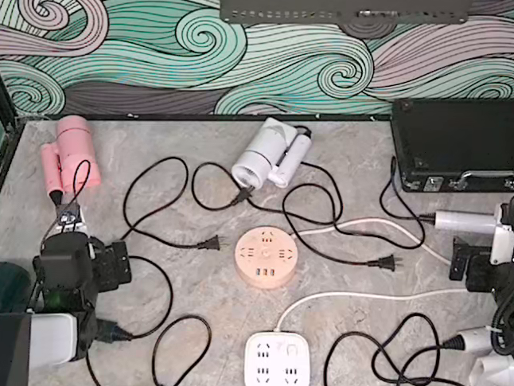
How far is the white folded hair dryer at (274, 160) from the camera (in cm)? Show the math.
Edge pixels: (245, 146), (302, 175)
True size: about 12.2 cm
Size in pixels = sqrt((302 - 245)^2 + (175 - 146)^2) = 64 px
Focal length: about 580 px
Depth = focal length * true size / size in pixels = 580 * 12.2 / 64 = 110.6 cm
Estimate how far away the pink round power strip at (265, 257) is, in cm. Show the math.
Edge pixels: (243, 279), (287, 235)
True size: about 10.9 cm
Size in pixels = sqrt((287 - 243)^2 + (279 - 235)^2) = 62 px
Depth = focal length * true size / size in pixels = 580 * 10.9 / 62 = 102.0 cm
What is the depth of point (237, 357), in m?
0.90
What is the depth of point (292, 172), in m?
1.11
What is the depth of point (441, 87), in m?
1.23
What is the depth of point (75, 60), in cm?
116.4
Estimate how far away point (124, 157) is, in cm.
116.7
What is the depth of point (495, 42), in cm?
113.7
